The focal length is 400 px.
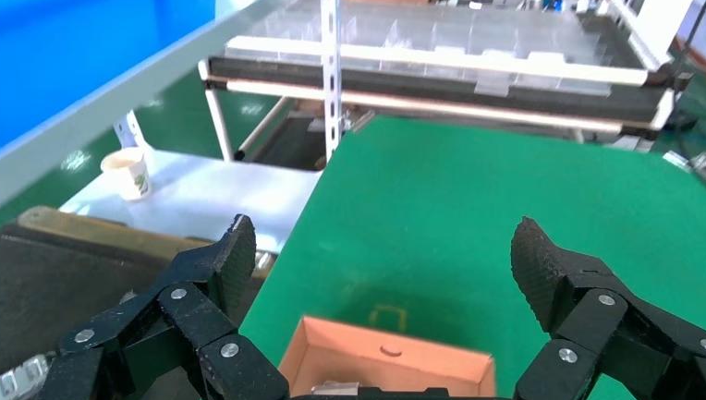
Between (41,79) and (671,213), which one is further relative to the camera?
(671,213)

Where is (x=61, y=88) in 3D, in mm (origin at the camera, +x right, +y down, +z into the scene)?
(-135, -52, 190)

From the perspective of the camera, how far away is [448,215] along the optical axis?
54.6cm

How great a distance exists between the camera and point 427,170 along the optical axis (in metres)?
0.621

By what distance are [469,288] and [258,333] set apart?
0.239m

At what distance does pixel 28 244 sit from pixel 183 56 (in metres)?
0.543

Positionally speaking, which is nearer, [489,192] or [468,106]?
[489,192]

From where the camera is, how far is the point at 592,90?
81.2cm

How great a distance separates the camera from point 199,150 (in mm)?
1705

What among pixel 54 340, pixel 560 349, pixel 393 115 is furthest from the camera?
pixel 393 115

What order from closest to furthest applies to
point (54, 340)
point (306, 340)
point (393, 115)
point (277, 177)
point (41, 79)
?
point (41, 79), point (306, 340), point (54, 340), point (277, 177), point (393, 115)

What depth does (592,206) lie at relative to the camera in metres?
0.558

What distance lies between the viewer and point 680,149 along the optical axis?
1899 millimetres

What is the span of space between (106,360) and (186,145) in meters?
1.786

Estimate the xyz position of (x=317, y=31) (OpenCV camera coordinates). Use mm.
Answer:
(-85, -405, 976)

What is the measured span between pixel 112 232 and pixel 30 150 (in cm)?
51.4

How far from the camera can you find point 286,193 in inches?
30.49

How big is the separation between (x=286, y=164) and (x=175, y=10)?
1.000 m

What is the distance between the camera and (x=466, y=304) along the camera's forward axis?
441 millimetres

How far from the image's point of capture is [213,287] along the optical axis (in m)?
0.119

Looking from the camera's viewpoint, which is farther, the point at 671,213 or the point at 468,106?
the point at 468,106

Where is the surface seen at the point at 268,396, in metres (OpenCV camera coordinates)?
(-0.016, 0.037, 0.074)

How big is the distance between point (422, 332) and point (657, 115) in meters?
0.698
